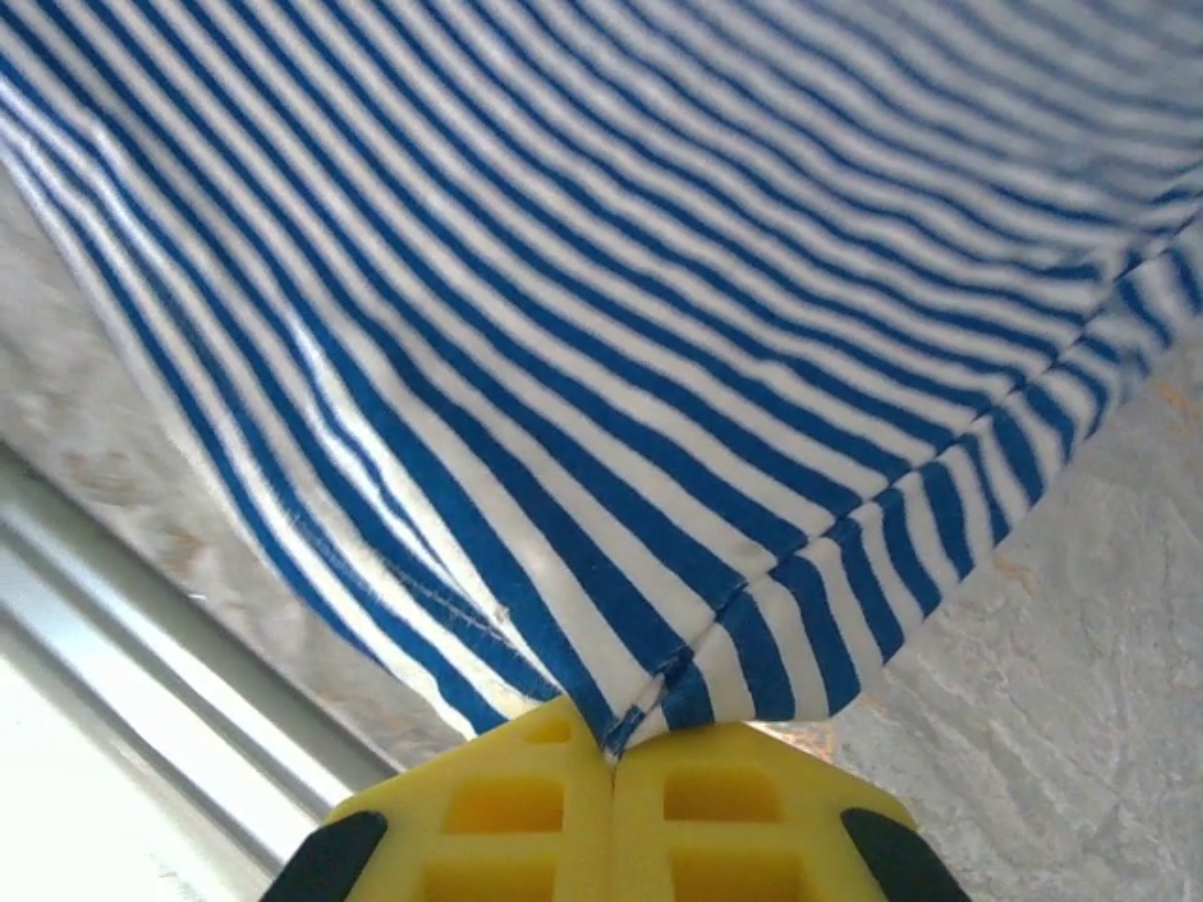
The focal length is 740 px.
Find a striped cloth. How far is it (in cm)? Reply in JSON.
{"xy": [621, 348], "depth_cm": 18.8}
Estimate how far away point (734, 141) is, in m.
0.191
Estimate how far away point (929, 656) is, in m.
0.178
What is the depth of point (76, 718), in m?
0.268
